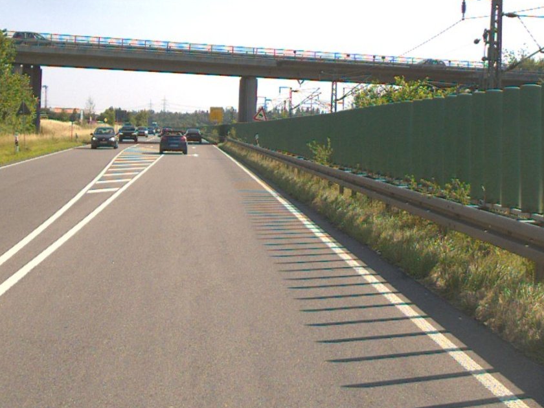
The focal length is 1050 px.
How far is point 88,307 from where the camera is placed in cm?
912

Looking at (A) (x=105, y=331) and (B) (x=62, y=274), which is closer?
(A) (x=105, y=331)

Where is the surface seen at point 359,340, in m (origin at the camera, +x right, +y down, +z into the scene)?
(0.66, 0.98, 8.02)

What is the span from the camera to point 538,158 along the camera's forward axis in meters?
10.3

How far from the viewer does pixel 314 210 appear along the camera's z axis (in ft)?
67.9

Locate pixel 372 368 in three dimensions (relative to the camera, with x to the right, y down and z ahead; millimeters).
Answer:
(667, 1039, 7098)

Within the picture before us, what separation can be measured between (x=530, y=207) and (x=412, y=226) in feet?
17.6

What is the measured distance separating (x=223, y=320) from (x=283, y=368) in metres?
1.66

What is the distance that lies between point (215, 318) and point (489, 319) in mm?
2357

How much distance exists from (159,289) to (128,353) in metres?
3.01

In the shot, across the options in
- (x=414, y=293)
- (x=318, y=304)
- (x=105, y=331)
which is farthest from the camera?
(x=414, y=293)

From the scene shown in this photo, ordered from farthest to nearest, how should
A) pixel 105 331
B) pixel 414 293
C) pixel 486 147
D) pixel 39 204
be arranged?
pixel 39 204 > pixel 486 147 > pixel 414 293 > pixel 105 331

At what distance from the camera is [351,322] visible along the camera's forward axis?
8.69 metres

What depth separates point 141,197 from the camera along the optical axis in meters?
23.9

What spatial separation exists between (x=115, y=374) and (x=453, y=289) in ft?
15.0

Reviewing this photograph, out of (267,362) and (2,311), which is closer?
(267,362)

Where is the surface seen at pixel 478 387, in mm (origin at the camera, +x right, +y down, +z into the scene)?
(1299, 1096, 6740)

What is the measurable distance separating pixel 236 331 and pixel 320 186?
56.6 ft

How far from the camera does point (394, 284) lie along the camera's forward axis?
10959mm

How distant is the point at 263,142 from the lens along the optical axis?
51232 millimetres

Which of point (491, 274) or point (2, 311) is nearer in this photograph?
point (2, 311)

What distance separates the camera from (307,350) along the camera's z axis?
7626 mm

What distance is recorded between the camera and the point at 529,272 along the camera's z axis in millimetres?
10718
